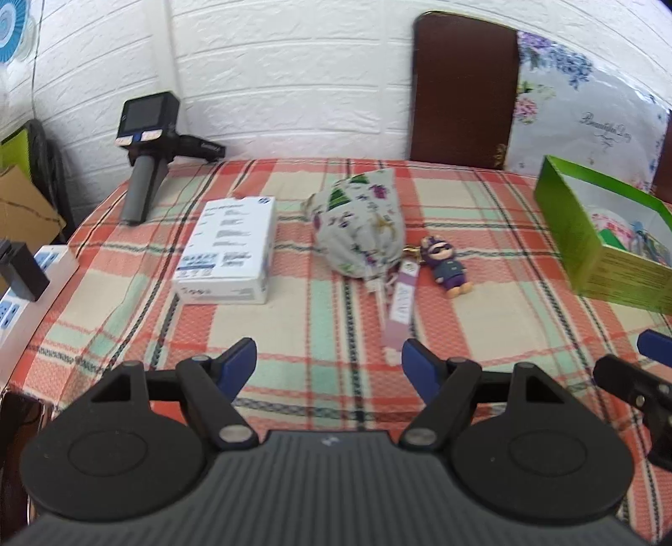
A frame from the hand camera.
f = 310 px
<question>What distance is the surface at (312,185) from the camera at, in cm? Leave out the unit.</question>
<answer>39.1</answer>
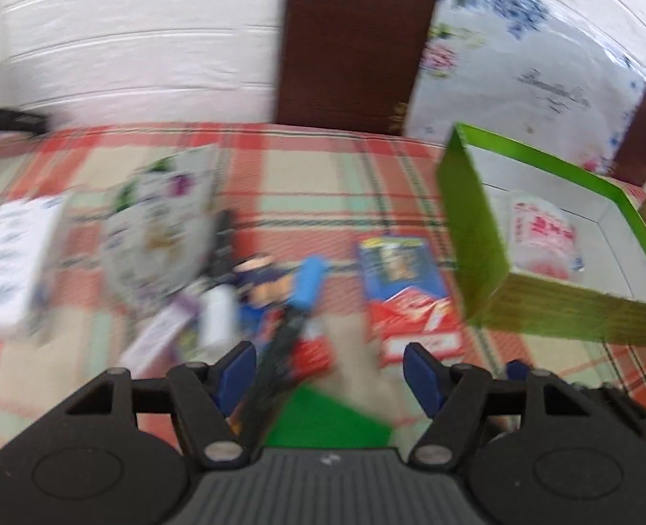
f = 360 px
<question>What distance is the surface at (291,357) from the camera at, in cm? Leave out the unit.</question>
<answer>19.1</answer>
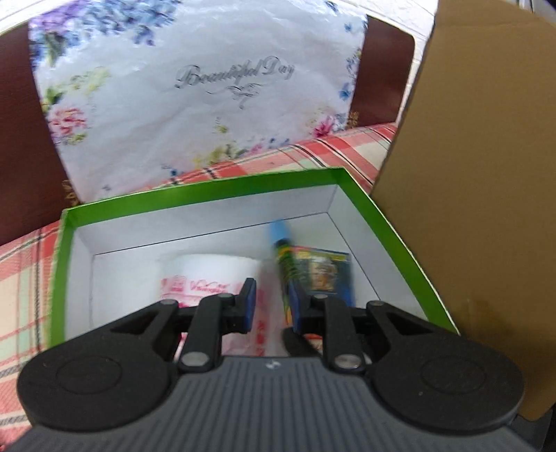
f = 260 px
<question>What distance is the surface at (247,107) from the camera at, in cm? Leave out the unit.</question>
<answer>32.8</answer>
